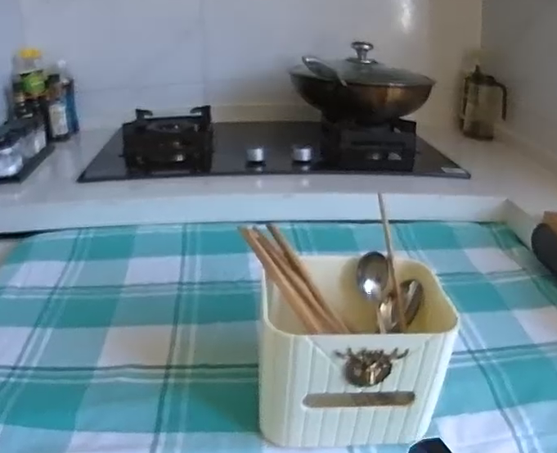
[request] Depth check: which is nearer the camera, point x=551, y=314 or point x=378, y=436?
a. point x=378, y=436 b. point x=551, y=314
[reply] a
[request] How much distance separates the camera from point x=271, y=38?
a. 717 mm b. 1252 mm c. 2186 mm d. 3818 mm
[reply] b
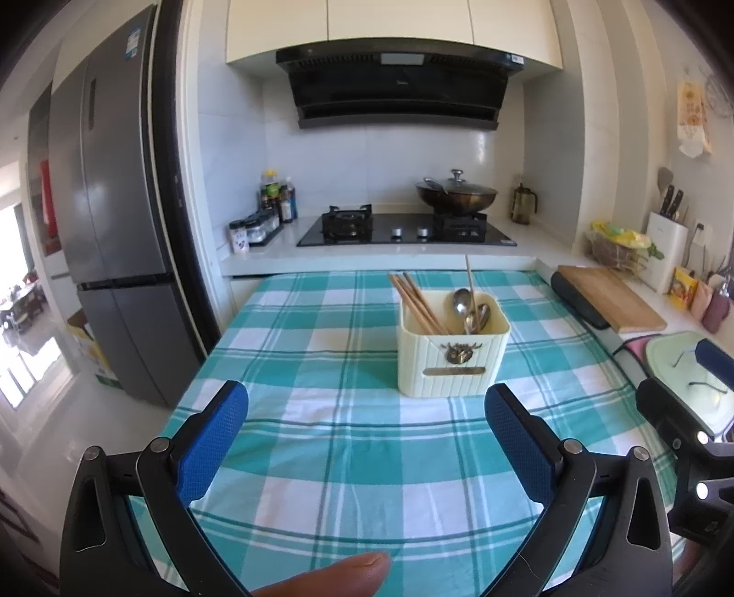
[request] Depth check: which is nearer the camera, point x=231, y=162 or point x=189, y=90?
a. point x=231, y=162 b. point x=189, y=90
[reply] b
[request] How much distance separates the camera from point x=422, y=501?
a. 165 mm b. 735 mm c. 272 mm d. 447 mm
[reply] c
